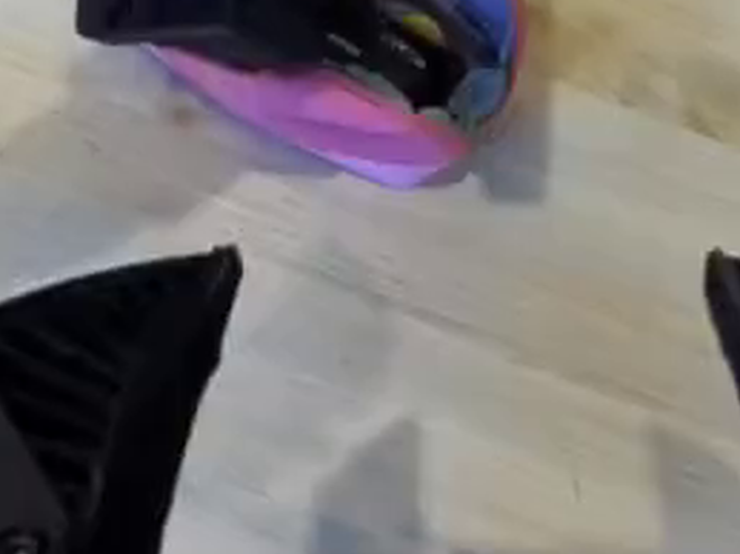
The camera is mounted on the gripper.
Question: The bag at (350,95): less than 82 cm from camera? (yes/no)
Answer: yes

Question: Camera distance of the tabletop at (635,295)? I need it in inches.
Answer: 19.0 in

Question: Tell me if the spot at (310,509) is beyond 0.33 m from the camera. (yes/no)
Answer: yes

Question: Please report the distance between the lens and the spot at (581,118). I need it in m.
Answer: 0.503 m

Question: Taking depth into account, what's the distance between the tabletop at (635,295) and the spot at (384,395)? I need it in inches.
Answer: 4.9 in

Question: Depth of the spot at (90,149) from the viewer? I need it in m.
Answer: 0.503 m

